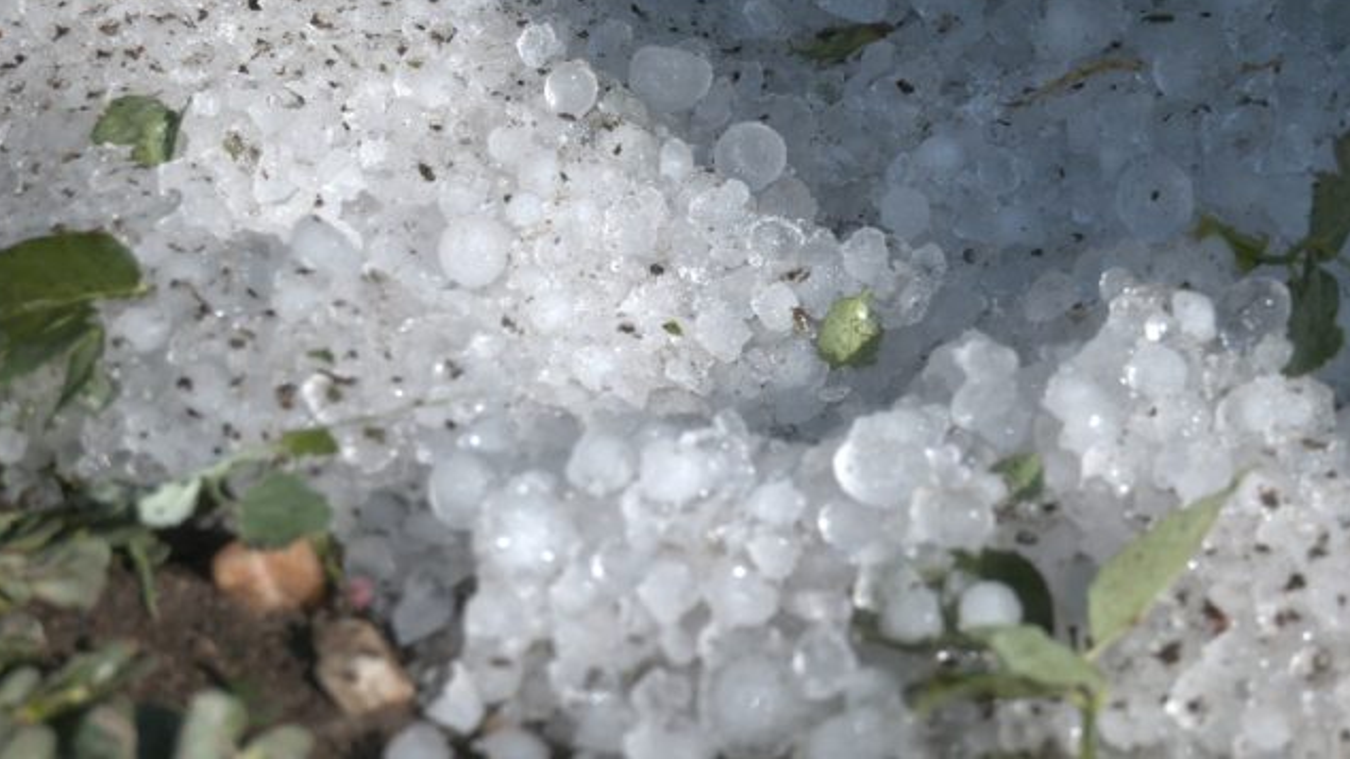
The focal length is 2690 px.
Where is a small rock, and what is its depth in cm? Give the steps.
Location: (271, 577)
Opposite edges: (213, 572), (326, 581)
Span in pixels = sqrt((326 - 213)^2 + (581 - 572)^2) = 113 px
True span ≈ 2.3 cm
Distance from the camera = focal length * true span / span in pixels = 2690 * 2.3 / 113 = 54.8 cm
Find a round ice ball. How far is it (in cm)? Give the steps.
Location: (883, 458)
Opposite edges: (849, 494), (923, 422)
Span in pixels = sqrt((923 - 849)^2 + (494 - 422)^2) = 103 px
True span ≈ 2.2 cm
Distance from the camera = focal length * true span / span in pixels = 2690 * 2.2 / 103 = 57.5 cm
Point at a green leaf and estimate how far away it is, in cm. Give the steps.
Location: (1149, 568)
Opposite edges: (1089, 653), (1236, 477)
Span in pixels = sqrt((1236 - 1089)^2 + (653 - 477)^2) = 229 px
True span ≈ 4.7 cm
Distance from the camera = focal length * true span / span in pixels = 2690 * 4.7 / 229 = 55.2 cm
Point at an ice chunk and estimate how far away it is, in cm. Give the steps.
Location: (526, 528)
Opposite edges: (509, 483), (543, 577)
Span in pixels = sqrt((543 - 509)^2 + (577 - 483)^2) = 100 px
True span ≈ 2.1 cm
Distance from the camera = focal length * true span / span in pixels = 2690 * 2.1 / 100 = 56.5 cm
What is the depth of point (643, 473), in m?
0.57
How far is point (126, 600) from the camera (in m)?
0.56
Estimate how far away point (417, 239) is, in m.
0.64
